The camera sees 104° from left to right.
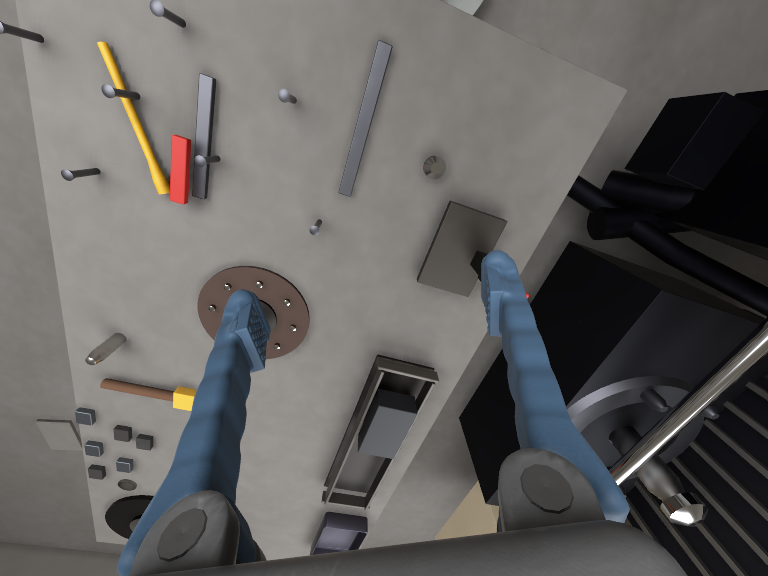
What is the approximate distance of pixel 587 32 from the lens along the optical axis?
0.917m

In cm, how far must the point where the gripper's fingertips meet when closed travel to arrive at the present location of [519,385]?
10.2

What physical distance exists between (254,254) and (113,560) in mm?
3005

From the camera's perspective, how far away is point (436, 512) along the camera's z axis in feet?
6.800

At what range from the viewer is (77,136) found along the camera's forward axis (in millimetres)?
470

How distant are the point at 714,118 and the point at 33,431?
295.2cm

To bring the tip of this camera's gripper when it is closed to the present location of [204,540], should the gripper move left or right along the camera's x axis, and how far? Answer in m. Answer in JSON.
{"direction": "left", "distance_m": 0.029}

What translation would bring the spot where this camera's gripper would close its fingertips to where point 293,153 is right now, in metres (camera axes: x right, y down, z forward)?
(-0.140, -0.222, 0.315)

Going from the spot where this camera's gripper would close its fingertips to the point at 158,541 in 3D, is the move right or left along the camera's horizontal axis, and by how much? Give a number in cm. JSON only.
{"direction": "left", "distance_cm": 4.0}

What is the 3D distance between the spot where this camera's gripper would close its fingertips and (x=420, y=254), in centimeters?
41.5

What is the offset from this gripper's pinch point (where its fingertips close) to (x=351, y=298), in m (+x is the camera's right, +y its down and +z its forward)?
(-0.059, 0.018, 0.440)

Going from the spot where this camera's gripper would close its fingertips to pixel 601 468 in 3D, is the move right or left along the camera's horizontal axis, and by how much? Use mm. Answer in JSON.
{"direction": "right", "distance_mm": 54}

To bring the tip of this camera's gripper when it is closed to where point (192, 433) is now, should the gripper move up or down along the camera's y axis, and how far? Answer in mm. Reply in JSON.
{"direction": "down", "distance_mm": 40}

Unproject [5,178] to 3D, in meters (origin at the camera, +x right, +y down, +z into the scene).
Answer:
(-1.295, -0.375, 1.036)

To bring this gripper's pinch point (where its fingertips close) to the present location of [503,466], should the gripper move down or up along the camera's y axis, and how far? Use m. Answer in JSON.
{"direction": "down", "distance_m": 0.036}

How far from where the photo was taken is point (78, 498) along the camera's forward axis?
185.1 centimetres

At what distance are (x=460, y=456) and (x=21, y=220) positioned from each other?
2.284 metres

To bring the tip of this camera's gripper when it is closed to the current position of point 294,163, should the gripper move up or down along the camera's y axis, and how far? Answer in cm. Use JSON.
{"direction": "up", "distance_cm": 20.8}

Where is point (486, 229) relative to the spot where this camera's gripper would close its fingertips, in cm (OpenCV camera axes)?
(18.9, -10.7, 36.2)

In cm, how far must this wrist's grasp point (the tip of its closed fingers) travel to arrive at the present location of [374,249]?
40.2
